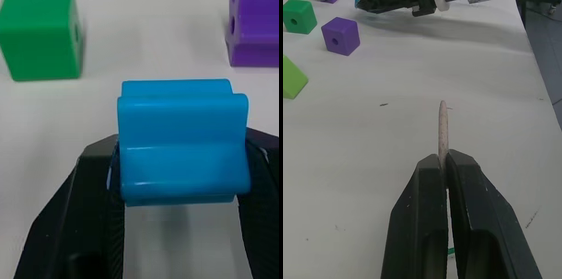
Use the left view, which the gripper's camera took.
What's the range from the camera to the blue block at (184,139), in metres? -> Looks like 0.085 metres.
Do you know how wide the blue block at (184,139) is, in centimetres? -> Roughly 3.0 centimetres.
